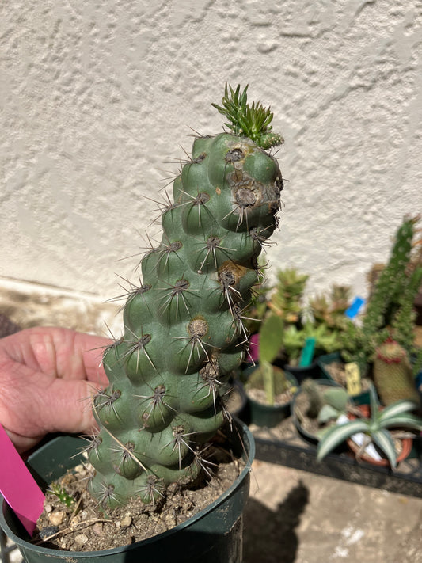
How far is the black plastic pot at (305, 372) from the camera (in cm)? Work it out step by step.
Opposite edges: (285, 370), (318, 364)
Actual span ≈ 4.3 cm
Span in pixels = √((318 − 285)² + (370 − 364)²) = 34 px
Focal length ≈ 470 px
Distance from the camera = focal length × actual span / span in pixels = 470 × 4.3 / 34 = 59.4 cm
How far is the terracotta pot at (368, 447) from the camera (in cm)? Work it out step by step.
Opposite edges: (356, 408), (412, 446)
Actual span ≈ 6.7 cm
Span in pixels = √((412 − 356)² + (446 − 408)²) = 68 px
Distance from the camera = focal length × actual span / span in pixels = 470 × 6.7 / 68 = 46.3 cm
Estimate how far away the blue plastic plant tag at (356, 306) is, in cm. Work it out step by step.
Opposite edges: (362, 297), (347, 318)
Actual span ≈ 3.3 cm
Span in pixels = √((362 − 347)² + (318 − 297)²) = 26 px
Distance from the camera = focal length × actual span / span in pixels = 470 × 3.3 / 26 = 59.7 cm
